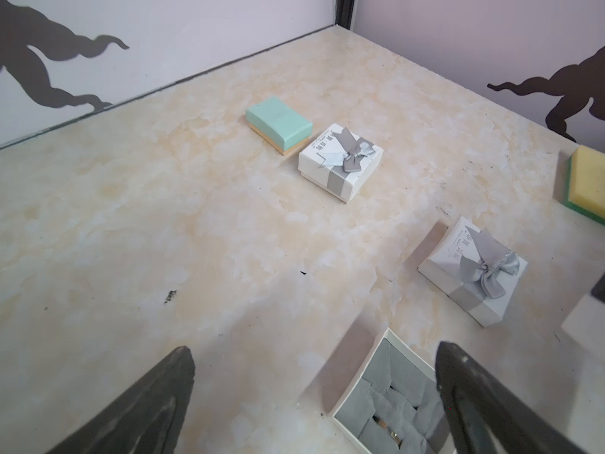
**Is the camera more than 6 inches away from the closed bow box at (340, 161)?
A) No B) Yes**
B)

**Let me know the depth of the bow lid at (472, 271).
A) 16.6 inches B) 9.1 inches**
B)

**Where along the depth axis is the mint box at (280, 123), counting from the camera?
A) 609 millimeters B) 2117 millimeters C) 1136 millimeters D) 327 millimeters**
D)

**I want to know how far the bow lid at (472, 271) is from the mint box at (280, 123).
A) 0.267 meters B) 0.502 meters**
A)

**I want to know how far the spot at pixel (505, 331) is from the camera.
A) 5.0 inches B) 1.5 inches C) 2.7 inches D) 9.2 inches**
D)

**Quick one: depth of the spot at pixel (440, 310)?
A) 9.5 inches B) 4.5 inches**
A)

